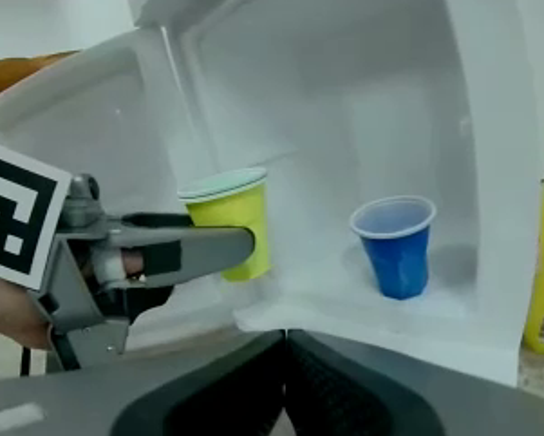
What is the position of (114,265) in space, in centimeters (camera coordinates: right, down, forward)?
(-9.5, 2.9, 15.4)

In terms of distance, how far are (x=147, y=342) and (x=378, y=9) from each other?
1.820 ft

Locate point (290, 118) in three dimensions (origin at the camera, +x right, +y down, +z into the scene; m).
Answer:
(0.024, -0.134, 0.353)

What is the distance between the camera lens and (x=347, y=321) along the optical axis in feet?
0.895

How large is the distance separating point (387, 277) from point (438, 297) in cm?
5.2

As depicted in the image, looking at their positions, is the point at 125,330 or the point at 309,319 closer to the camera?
the point at 125,330

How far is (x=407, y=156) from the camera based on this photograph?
0.308m

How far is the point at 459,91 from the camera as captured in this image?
237mm

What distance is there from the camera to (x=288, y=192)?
351mm

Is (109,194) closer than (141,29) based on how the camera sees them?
No

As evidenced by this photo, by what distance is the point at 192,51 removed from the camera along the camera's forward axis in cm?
25.2

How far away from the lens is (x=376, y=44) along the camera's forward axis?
0.274m

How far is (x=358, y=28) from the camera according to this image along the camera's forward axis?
0.908 feet

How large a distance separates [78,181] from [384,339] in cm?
28.7

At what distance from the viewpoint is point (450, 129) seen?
0.856 feet

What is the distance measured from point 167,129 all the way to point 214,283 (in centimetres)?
19.8

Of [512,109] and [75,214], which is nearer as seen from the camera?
[512,109]
